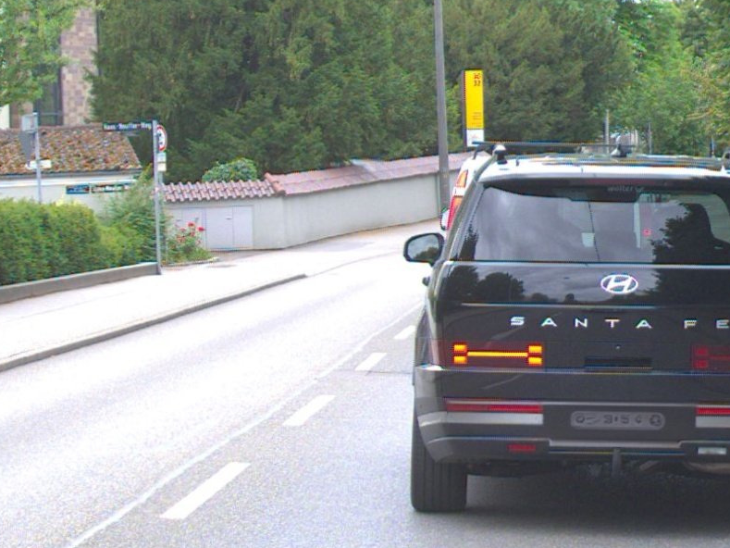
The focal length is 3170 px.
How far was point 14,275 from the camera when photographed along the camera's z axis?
48.6 meters

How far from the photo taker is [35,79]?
264ft

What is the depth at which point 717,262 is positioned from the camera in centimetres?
1384

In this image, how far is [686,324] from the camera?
1368cm

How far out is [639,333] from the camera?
13.7m

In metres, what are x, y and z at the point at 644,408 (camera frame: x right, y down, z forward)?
(1.21, 0.58, 13.75)

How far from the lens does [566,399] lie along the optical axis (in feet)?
44.9

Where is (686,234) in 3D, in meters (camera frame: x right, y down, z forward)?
(1.60, -0.20, 15.78)

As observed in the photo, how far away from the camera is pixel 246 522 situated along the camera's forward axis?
14.7 meters

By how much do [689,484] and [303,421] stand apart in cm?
712

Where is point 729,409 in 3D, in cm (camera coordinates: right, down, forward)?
(158, 58, 1367)

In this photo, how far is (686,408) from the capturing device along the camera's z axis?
1369 centimetres

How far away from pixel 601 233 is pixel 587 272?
2.01 meters

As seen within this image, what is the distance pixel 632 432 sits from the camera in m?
13.8
